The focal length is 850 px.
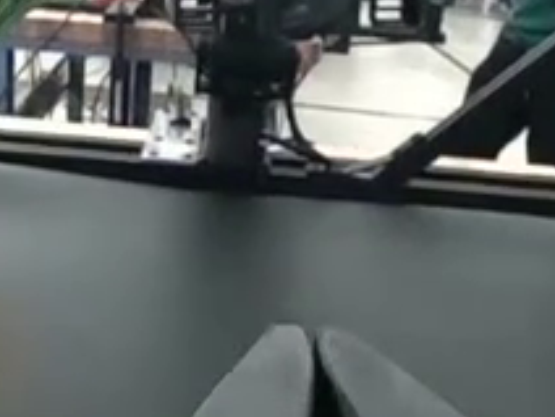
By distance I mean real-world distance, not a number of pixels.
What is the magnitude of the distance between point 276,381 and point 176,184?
67.3cm

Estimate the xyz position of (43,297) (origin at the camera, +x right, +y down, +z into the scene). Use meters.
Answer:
(-0.145, 0.055, 0.516)

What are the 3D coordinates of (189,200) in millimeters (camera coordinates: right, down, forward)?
(-74, -6, 708)

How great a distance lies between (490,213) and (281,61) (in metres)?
0.23

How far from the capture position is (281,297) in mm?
552

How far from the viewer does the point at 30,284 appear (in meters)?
0.53

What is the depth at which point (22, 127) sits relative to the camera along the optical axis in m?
0.83

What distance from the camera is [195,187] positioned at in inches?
29.49

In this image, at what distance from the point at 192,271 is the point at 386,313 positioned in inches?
5.25

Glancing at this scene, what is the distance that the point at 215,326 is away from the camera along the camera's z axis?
50.7 centimetres

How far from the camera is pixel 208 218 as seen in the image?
0.67m

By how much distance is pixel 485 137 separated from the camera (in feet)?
2.55

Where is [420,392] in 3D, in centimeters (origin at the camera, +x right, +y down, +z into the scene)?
(1.4, 1.8, 8.4)

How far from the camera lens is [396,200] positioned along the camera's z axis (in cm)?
76.3

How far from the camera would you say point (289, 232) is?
660 mm

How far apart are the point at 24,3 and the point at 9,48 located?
1.36 meters

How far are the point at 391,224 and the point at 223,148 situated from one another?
16.1cm

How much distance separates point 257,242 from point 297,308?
105 millimetres
